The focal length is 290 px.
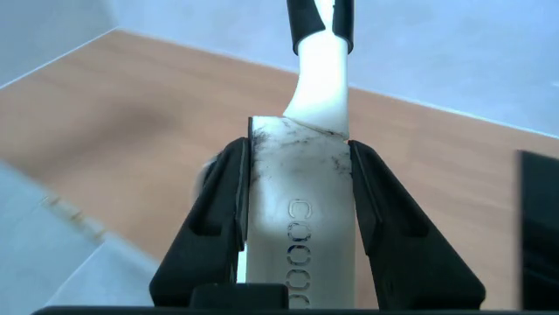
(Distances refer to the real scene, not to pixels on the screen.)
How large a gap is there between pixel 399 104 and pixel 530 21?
10.16 inches

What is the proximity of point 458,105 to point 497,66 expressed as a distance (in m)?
0.10

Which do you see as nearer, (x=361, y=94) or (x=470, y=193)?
(x=470, y=193)

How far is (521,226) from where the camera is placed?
1.460 ft

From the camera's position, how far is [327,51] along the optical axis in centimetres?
15.6

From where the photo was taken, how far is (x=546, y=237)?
42.9 cm

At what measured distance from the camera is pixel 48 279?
1.11 metres

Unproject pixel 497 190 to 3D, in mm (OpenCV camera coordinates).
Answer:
(383, 57, 493)

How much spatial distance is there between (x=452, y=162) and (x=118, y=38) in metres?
1.09

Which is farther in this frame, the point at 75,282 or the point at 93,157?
the point at 75,282

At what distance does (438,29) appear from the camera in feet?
1.74

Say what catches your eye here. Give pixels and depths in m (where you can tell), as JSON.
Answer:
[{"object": "utensil", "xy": [300, 201]}, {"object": "counter", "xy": [149, 114], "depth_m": 0.713}]

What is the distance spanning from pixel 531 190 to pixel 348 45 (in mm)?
528

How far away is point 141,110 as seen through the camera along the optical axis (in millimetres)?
725

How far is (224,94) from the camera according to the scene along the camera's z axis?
0.75m

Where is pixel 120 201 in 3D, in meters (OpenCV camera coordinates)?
(-0.292, 0.082, 0.529)

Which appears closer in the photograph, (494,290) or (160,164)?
(494,290)

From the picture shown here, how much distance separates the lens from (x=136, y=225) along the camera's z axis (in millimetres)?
492
